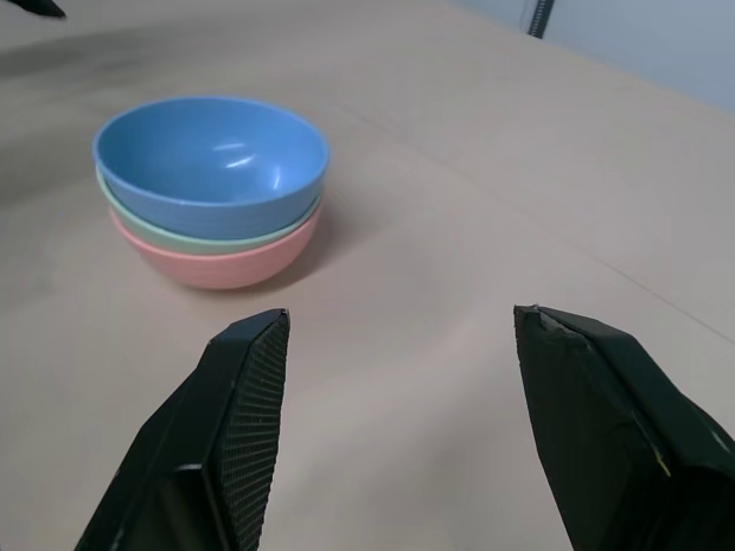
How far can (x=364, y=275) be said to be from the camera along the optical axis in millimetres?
328

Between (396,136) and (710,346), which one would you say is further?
(396,136)

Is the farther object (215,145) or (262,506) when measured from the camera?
(215,145)

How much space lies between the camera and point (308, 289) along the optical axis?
0.315 metres

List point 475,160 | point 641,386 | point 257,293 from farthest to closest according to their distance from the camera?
point 475,160
point 257,293
point 641,386

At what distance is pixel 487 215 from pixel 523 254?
1.90 inches

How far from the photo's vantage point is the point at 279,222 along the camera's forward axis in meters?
0.260

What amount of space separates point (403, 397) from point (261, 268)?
11.1 cm

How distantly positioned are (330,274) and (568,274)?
182 mm

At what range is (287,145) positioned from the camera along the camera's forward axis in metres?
0.320

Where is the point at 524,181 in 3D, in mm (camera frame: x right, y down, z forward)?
(145, -87, 433)

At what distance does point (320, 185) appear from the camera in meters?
0.277

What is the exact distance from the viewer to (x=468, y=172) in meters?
0.429

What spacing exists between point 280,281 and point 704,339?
0.299 m

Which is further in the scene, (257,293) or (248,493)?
(257,293)

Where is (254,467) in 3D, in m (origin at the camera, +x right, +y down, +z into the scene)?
(-0.017, 0.029, 0.070)

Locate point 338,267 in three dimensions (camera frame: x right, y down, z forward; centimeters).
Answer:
(-2.1, -0.6, 33.1)

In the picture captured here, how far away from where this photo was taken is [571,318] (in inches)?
3.31

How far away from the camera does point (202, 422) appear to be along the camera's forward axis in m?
0.061

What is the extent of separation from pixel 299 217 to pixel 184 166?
101mm

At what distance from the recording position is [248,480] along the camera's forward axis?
68 mm

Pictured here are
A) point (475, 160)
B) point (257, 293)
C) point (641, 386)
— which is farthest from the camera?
point (475, 160)
